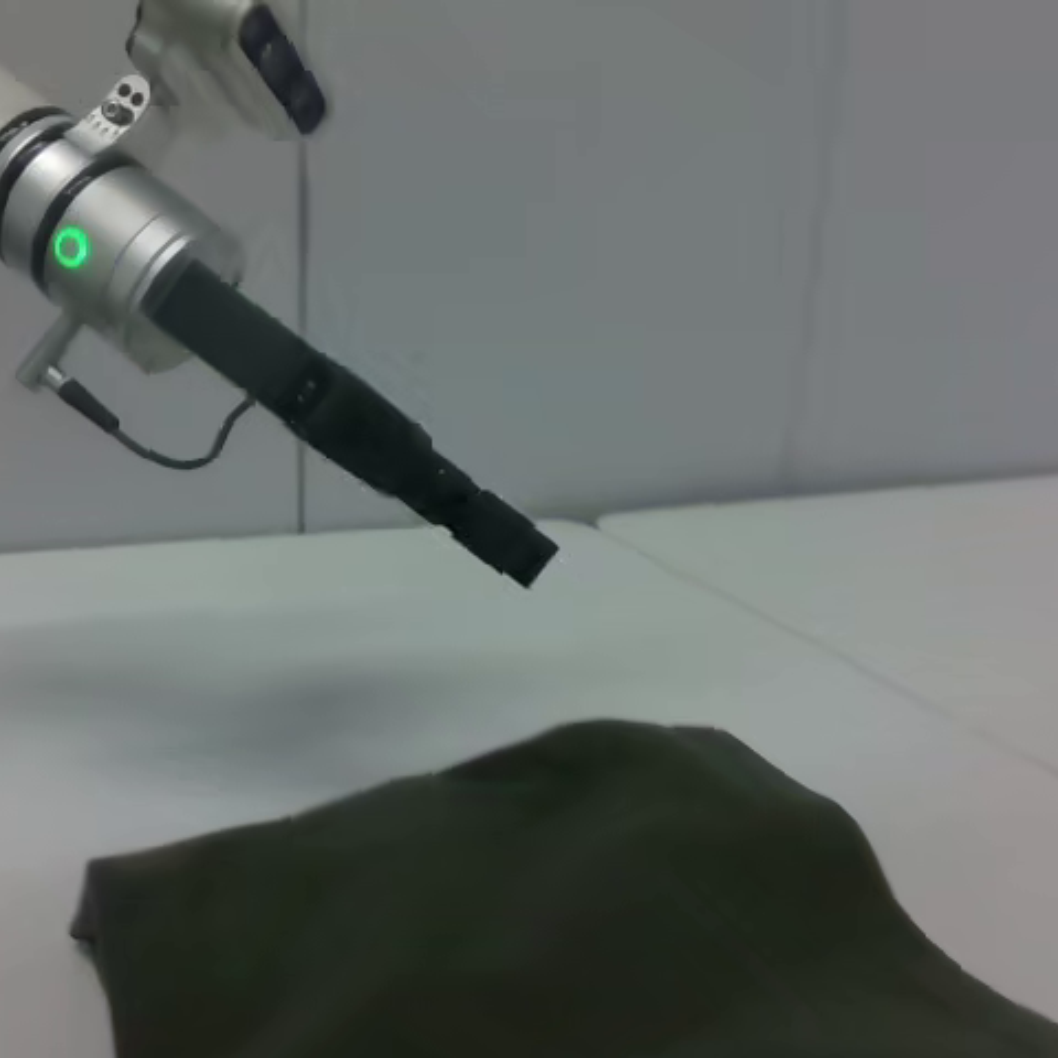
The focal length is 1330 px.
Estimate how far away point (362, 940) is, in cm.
42.8
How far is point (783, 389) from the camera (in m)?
1.033
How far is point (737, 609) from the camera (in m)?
0.787
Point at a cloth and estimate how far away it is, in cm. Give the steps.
Pixel: (605, 891)
Opposite edges: (84, 890), (889, 890)
Apparent size = 889 - 84 = 805 px
Real size ≈ 27.5 cm
Depth = focal length × real size / apparent size = 1330 × 27.5 / 805 = 45.4 cm
